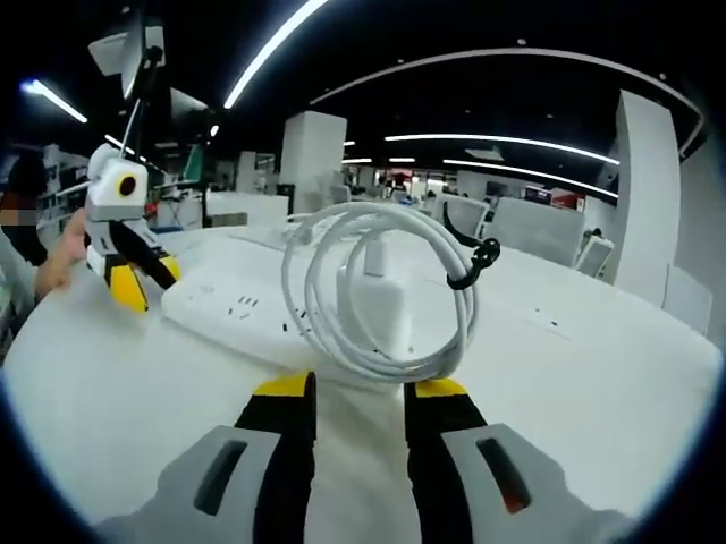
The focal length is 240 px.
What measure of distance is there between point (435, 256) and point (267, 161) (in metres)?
5.471

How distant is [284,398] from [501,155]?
536.3cm

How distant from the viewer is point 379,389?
0.437 ft

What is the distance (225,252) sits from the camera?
36.2 cm

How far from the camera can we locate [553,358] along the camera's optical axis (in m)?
0.161

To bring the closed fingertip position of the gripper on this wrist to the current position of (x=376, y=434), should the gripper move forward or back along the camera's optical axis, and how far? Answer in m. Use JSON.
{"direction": "back", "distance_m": 0.026}

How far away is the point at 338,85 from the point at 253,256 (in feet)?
13.126

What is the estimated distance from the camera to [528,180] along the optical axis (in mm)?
3730

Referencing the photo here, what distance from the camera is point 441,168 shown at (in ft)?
15.228

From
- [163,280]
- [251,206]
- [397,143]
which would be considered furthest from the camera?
[397,143]

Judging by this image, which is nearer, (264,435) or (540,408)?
(264,435)

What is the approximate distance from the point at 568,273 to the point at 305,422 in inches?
31.24

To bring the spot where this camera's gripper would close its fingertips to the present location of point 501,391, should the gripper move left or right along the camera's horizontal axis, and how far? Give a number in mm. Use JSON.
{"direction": "right", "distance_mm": 86}

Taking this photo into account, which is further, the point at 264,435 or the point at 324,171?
the point at 324,171

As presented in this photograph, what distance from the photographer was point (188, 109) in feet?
3.321

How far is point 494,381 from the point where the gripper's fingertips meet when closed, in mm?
89

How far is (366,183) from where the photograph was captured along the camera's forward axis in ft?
16.757

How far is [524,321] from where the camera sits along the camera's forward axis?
23.2 cm

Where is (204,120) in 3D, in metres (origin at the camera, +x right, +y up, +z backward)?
(-1.132, 1.081, -1.188)

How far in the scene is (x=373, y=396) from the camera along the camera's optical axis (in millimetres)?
129

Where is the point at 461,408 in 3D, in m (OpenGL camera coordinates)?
(0.036, -0.050, -0.071)

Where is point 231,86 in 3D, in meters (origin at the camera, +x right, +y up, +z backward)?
(-2.205, 3.122, -2.691)

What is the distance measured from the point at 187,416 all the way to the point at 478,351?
8.36 inches

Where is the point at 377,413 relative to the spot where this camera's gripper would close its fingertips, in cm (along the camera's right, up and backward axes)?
(-0.3, -2.4, 1.1)

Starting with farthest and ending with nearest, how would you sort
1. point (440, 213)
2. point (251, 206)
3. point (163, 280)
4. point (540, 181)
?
1. point (540, 181)
2. point (251, 206)
3. point (440, 213)
4. point (163, 280)

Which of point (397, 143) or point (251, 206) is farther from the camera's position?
point (397, 143)

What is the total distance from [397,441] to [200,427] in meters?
0.103
